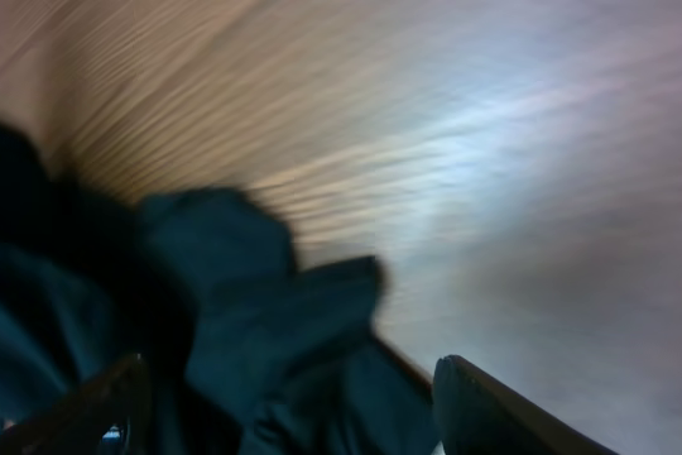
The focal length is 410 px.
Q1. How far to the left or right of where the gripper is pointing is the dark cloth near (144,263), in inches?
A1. Left: 4.7 inches

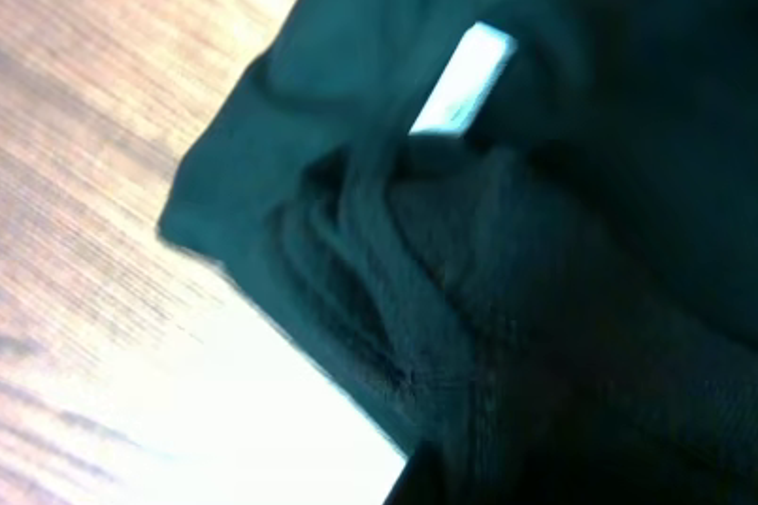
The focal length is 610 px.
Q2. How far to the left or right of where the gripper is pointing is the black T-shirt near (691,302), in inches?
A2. Right: 2.2 inches

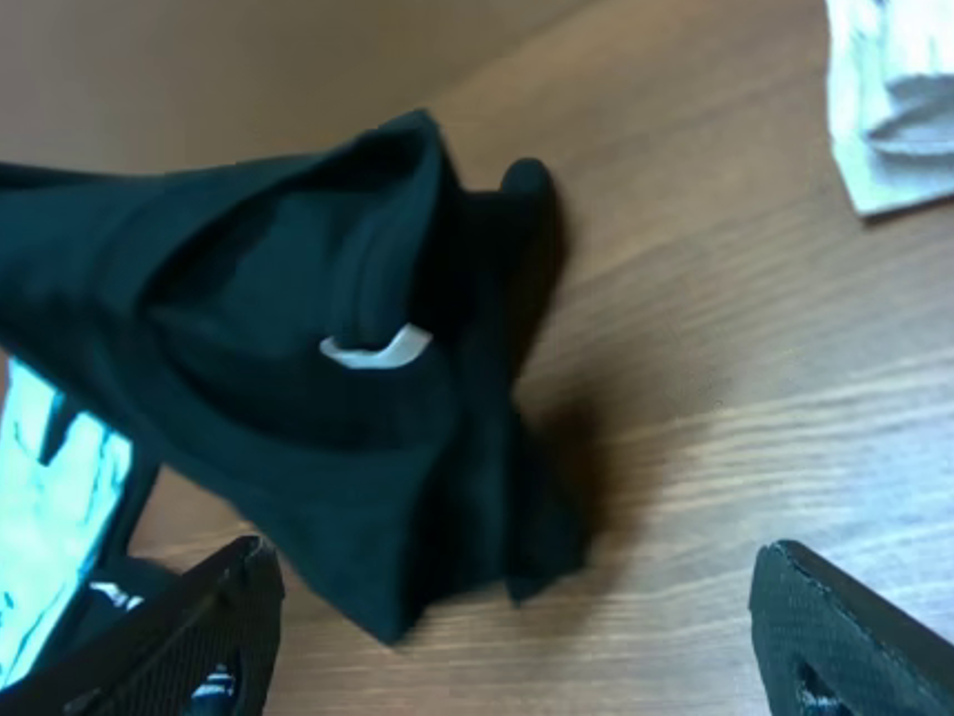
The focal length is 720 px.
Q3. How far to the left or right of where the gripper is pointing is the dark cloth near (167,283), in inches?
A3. Left: 4.8 inches

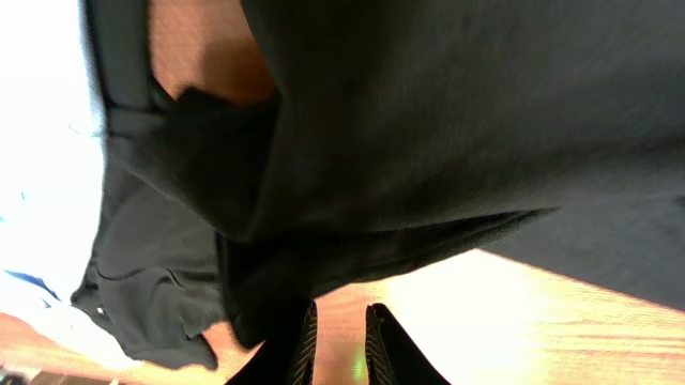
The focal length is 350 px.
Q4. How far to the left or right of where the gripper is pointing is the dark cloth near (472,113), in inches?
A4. Right: 2.2 inches

